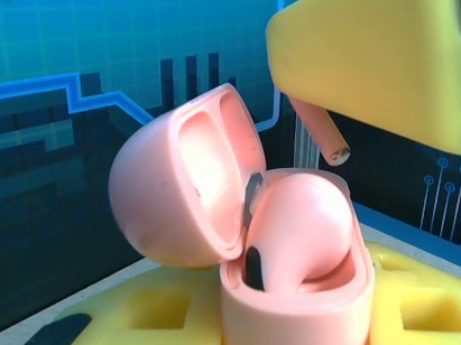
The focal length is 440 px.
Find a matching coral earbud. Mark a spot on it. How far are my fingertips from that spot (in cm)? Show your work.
Where the fingertips would meet: at (295, 269), depth ≈ 9.3 cm
Matching coral earbud: at (297, 241), depth ≈ 6.8 cm
Ahead = object depth − fingertip depth = 6.8 − 9.3 = -2.5 cm
Right of the fingertips ≈ 0.0 cm
Down from the fingertips ≈ -1.4 cm
Straight-line distance = √(ahead² + right² + down²) = √((-2.5)² + 0.0² + (-1.4)²) = 2.9 cm
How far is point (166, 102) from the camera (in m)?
0.63
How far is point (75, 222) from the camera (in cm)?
55.9
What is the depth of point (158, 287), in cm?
7.2
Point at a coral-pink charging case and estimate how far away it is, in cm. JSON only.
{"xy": [181, 174], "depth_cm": 6.2}
